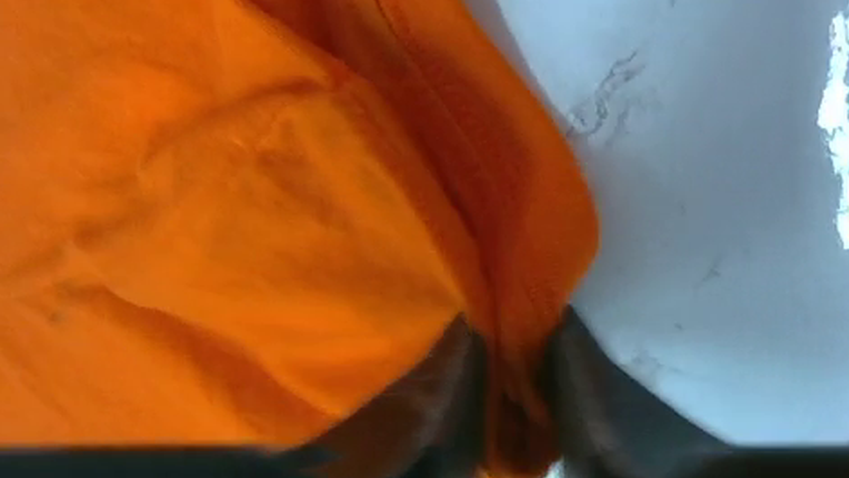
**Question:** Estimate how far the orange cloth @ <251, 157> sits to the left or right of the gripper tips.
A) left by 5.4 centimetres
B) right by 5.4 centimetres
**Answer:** A

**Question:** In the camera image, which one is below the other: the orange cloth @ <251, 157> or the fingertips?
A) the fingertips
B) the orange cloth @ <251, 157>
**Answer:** A

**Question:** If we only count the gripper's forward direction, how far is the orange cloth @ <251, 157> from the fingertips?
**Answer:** 2.3 centimetres

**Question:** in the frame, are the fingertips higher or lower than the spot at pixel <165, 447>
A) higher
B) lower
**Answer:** A

